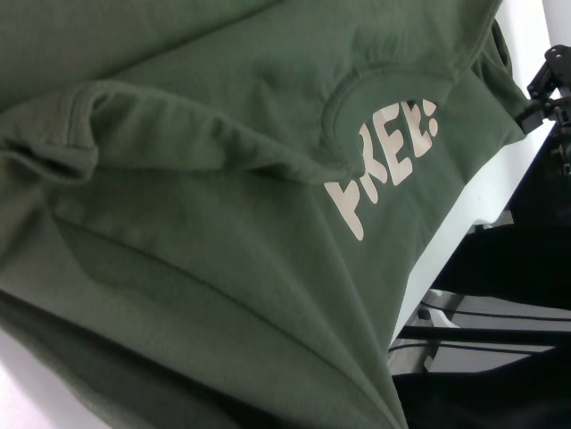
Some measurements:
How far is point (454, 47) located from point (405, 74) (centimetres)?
10.7
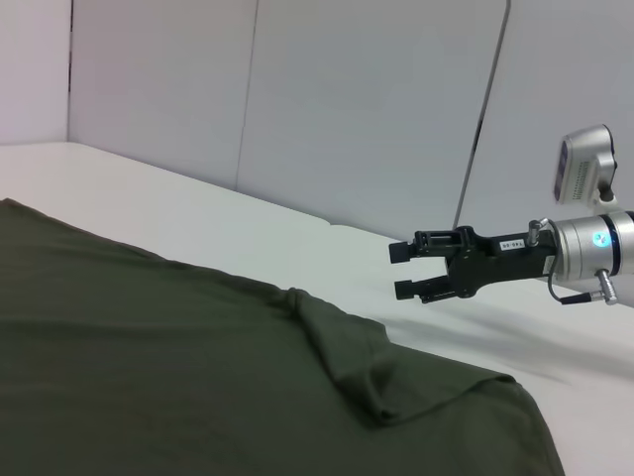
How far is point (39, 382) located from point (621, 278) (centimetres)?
70.1
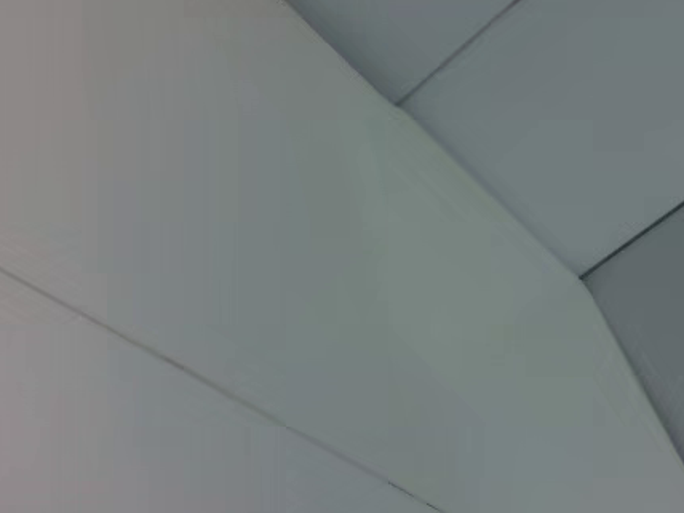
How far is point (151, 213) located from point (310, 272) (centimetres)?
13.0
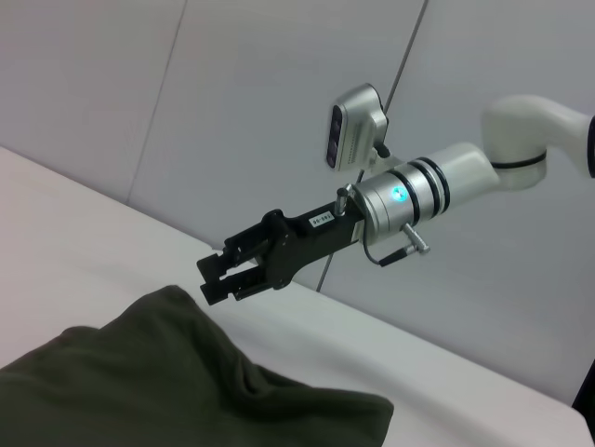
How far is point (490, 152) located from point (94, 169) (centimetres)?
71.4
